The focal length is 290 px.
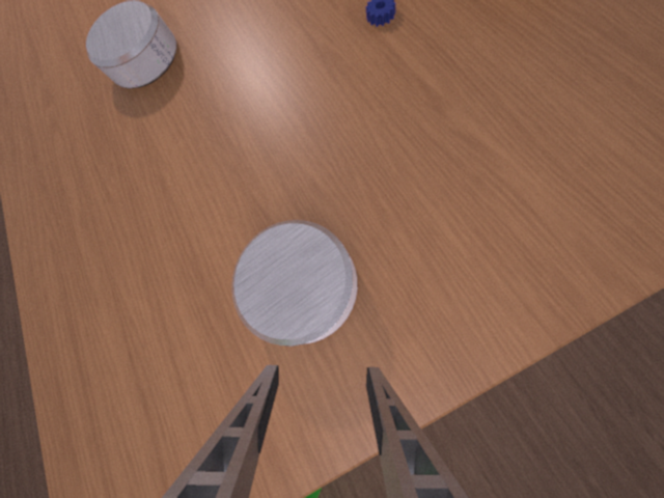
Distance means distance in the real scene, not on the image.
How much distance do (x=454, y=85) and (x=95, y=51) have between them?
35.2 cm

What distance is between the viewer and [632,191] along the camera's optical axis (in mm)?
195

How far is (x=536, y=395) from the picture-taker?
0.841 metres

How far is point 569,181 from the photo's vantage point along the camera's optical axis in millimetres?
205

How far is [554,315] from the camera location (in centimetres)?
18.5

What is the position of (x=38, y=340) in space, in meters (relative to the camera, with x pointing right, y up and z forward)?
(-0.262, -0.082, 0.258)

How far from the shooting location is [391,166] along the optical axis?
0.769 feet

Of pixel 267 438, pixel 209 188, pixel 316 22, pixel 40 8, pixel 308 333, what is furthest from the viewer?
pixel 40 8

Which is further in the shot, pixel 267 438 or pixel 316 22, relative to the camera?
pixel 316 22

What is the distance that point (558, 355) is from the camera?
0.856 metres

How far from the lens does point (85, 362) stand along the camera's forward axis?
243 mm

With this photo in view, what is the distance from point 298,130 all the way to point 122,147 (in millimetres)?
190

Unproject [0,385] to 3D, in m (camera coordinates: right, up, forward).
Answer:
(-1.391, -0.572, 1.209)

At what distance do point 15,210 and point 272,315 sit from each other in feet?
1.093

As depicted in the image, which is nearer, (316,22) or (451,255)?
(451,255)

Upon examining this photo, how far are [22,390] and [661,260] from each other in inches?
73.81

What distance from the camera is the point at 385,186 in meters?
0.231

